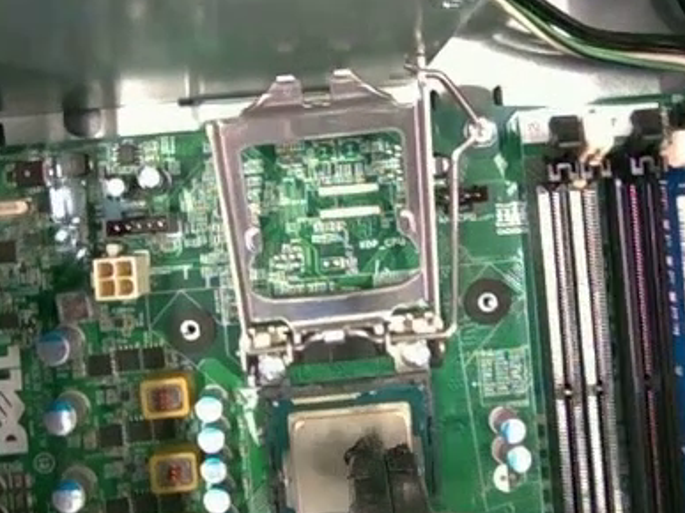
The estimated depth of the cpu seen at column 321, row 448 from the camera is seventeen centimetres.
Looking through the camera, the motherboard seen at column 13, row 301 is about eighteen centimetres away.
The depth of point column 584, row 202 is eighteen centimetres.
Seen from the camera, point column 193, row 7 lies at a depth of ten centimetres.
Point column 239, row 45 appears at a camera distance of twelve centimetres.
Depth comparison of point column 30, row 459 and point column 353, row 94: the farther is point column 30, row 459.
